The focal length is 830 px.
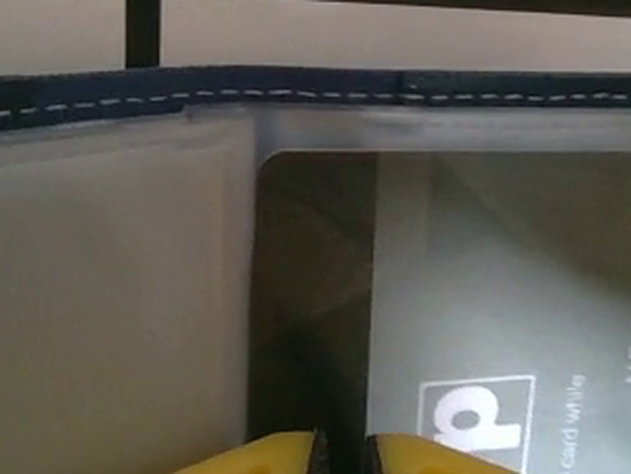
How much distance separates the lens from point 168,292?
8.2cm

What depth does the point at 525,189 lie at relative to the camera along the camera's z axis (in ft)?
0.303

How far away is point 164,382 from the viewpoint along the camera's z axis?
0.085 metres

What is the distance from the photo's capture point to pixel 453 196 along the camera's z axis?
0.091 meters

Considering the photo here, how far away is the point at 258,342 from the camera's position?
0.091 meters

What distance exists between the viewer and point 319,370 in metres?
0.094

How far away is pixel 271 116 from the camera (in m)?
0.087

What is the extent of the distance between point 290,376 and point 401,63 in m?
0.043

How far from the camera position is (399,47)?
0.106 m

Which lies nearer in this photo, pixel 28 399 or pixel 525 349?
pixel 28 399

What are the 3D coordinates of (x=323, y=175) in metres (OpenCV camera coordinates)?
(0.001, -0.007, 0.088)

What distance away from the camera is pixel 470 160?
0.297 feet

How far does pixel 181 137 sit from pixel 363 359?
0.109 feet

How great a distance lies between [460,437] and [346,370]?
0.056 ft

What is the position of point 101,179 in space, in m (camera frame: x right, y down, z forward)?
(-0.019, -0.005, 0.075)

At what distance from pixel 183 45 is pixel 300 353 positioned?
36mm

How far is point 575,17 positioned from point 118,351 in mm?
87

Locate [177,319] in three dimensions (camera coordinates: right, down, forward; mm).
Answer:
(-14, 8, 84)
